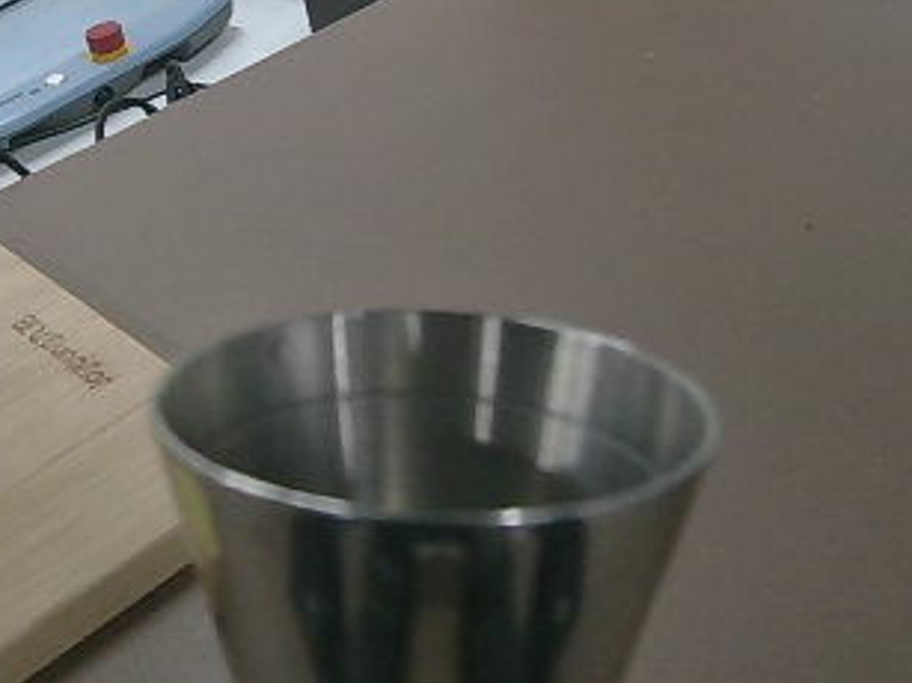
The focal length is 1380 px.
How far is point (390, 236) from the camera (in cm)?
59.7
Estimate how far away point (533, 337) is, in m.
0.134
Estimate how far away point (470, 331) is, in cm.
13.6
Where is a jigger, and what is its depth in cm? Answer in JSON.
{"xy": [432, 521], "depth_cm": 9.8}
